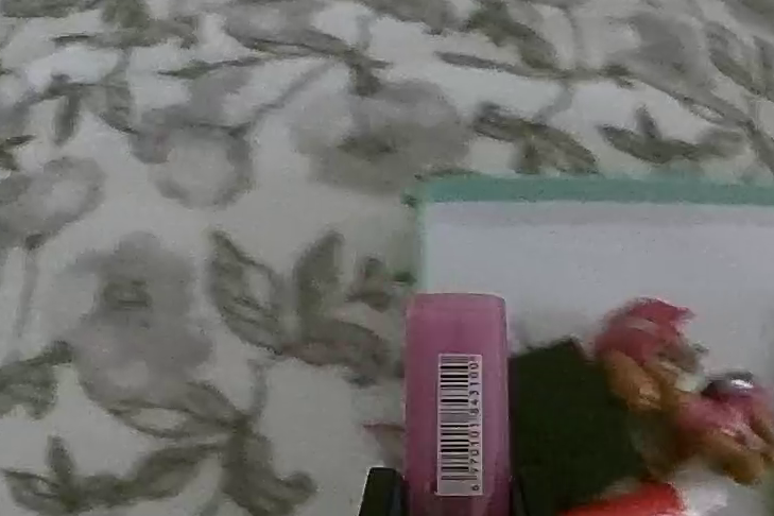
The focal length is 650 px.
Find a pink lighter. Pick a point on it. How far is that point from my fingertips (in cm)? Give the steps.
Where the fingertips would meet: pixel (447, 491), depth ≈ 13.1 cm
Pink lighter: pixel (453, 332), depth ≈ 12.2 cm
Forward = object depth − fingertip depth = 12.2 − 13.1 = -0.9 cm
Right of the fingertips ≈ 0.1 cm
Down from the fingertips ≈ -3.3 cm
Distance = √(forward² + right² + down²) = √((-0.9)² + 0.1² + (-3.3)²) = 3.4 cm
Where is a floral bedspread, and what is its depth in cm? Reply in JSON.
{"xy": [5, 241], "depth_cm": 23.4}
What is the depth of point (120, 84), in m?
0.265
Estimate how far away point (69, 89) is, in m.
0.263
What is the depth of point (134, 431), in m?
0.213
